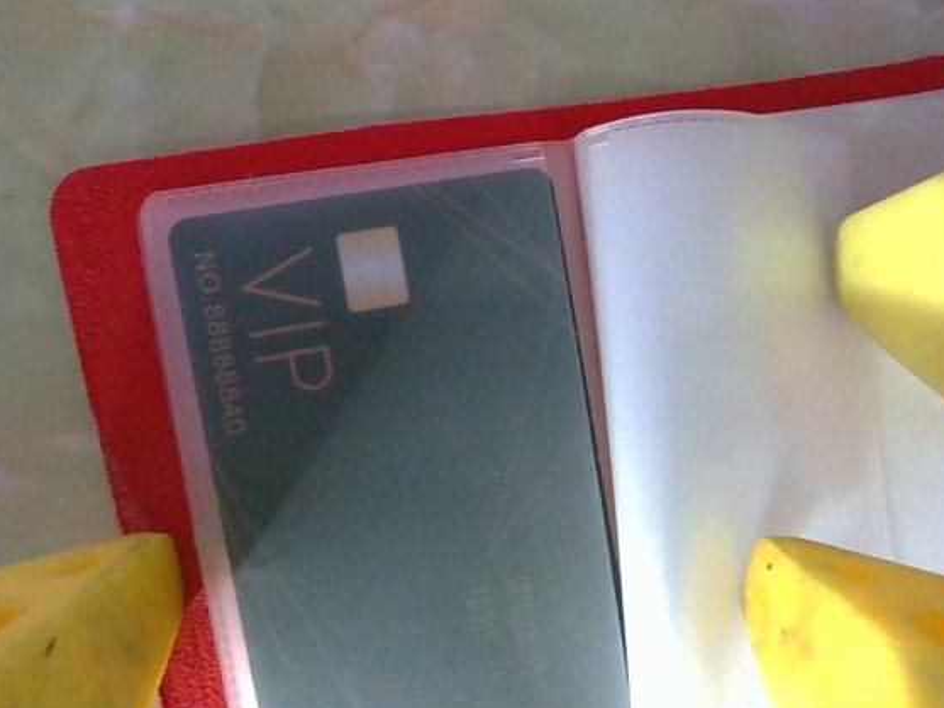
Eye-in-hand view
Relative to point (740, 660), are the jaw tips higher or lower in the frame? higher
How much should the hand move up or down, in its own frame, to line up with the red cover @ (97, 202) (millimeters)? 43 mm up
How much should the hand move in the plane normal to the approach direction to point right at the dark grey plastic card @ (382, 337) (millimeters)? 11 mm to the left, 26 mm up
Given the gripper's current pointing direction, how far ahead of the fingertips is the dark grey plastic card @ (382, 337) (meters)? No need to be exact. about 0.01 m
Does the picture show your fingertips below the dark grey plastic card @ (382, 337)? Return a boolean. true
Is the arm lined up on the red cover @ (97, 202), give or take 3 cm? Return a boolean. false
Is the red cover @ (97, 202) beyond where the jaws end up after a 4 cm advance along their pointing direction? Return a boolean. false
